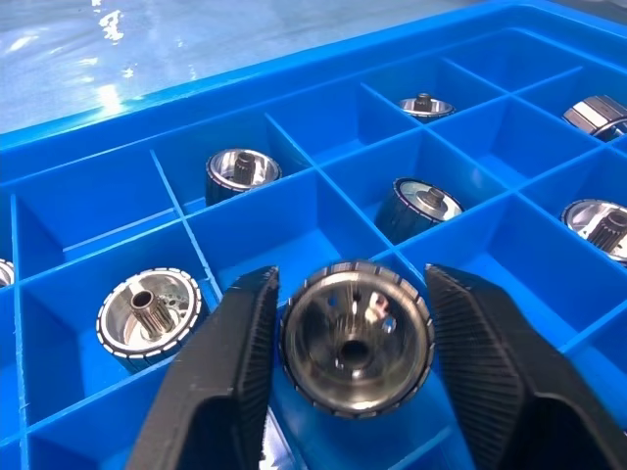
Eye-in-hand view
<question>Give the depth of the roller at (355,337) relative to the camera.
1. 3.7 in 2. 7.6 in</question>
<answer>1.</answer>
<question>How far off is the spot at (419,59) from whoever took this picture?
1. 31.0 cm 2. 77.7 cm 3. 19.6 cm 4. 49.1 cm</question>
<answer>3.</answer>
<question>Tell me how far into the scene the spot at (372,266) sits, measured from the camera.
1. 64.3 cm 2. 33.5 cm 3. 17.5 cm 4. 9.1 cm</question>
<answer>4.</answer>
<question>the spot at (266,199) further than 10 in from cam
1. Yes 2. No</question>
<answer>2.</answer>
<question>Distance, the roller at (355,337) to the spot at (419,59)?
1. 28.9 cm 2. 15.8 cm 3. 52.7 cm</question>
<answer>2.</answer>
